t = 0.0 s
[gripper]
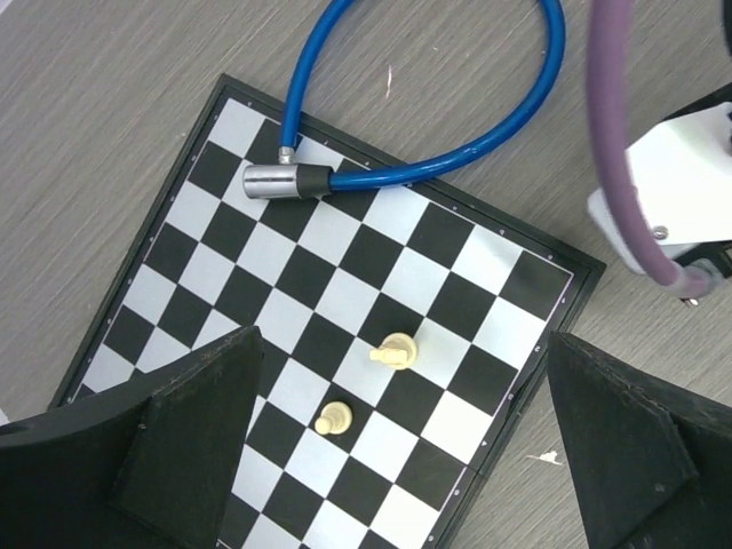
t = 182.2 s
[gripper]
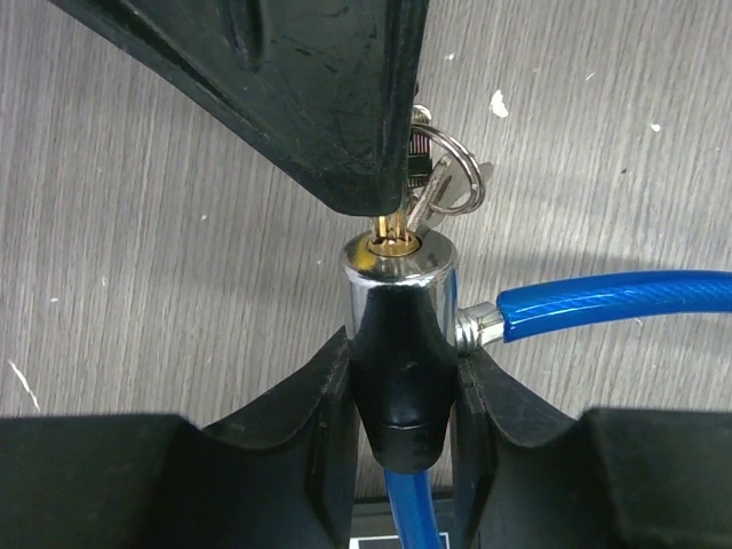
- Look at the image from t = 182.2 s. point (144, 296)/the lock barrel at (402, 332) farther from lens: point (144, 296)
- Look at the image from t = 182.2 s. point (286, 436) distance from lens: 2.7 inches
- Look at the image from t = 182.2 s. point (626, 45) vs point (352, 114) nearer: point (352, 114)
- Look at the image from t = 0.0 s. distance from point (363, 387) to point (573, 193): 7.7 inches
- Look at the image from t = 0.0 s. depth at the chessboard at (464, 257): 12.9 inches
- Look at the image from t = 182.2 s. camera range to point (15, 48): 8.8 inches
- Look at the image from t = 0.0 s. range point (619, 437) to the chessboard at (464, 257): 9.4 inches
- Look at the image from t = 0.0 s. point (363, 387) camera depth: 13.4 inches
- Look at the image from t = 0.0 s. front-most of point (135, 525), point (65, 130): point (135, 525)
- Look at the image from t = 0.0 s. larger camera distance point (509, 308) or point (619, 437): point (509, 308)
